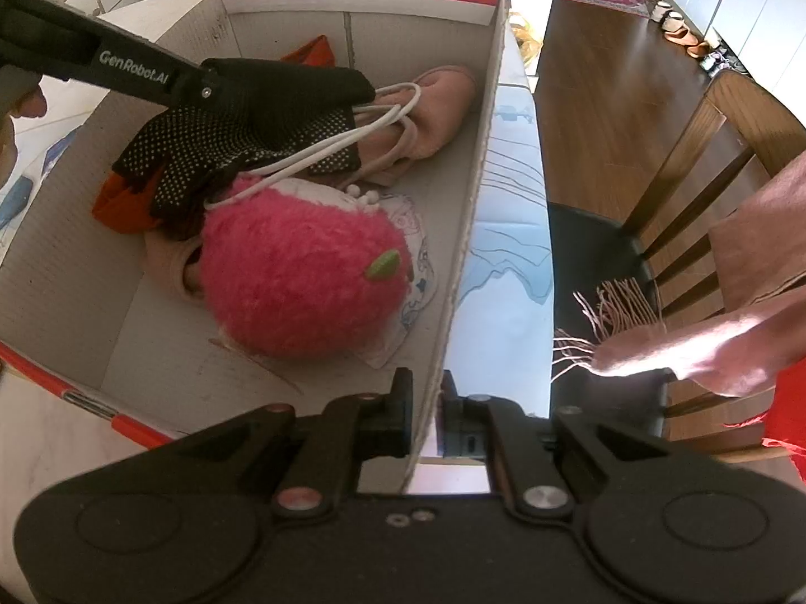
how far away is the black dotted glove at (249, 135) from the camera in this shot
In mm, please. 202
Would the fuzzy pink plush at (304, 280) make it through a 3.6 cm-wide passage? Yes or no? no
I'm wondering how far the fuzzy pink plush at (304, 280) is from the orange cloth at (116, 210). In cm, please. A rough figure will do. 14
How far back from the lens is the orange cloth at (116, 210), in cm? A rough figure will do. 18
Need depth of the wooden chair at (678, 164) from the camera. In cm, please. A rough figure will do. 51
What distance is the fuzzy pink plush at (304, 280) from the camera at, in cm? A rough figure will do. 14
